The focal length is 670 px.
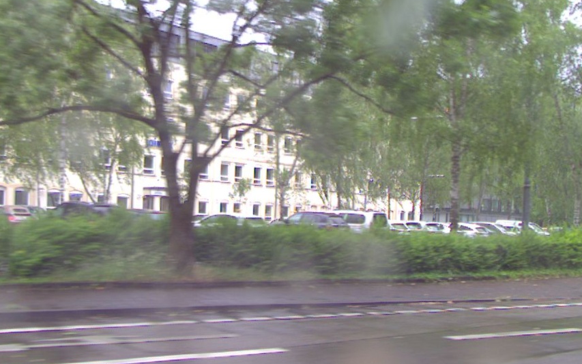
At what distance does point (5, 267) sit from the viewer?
12.7m

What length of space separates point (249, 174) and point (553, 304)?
2363 inches

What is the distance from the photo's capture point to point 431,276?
19.2m

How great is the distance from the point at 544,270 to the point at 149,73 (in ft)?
49.7

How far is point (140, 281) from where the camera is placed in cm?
1368

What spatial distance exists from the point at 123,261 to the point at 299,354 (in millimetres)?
5316

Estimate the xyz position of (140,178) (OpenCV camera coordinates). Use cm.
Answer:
(-1413, -29, 6181)

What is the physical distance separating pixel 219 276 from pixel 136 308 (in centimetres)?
356

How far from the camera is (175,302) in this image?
12180 millimetres

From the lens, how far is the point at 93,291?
11955 mm

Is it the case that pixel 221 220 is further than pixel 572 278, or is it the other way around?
pixel 572 278

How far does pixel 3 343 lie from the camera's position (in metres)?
12.7

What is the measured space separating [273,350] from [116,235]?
4.90 m

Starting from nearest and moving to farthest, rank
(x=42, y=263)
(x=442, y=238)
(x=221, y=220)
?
(x=42, y=263) → (x=221, y=220) → (x=442, y=238)

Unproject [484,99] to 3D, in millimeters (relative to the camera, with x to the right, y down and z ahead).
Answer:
(6246, -2553, 22996)

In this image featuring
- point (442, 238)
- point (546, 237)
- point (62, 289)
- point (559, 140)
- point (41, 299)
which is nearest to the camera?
point (41, 299)

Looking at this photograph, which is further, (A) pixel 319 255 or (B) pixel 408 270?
(B) pixel 408 270

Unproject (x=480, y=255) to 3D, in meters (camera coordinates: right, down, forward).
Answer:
(5.95, 2.25, 21.95)

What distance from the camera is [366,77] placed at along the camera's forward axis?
1436 cm

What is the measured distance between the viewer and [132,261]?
1407 cm

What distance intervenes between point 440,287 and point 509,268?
6.68 m

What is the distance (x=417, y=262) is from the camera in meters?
20.3

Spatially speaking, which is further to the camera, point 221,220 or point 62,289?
point 221,220
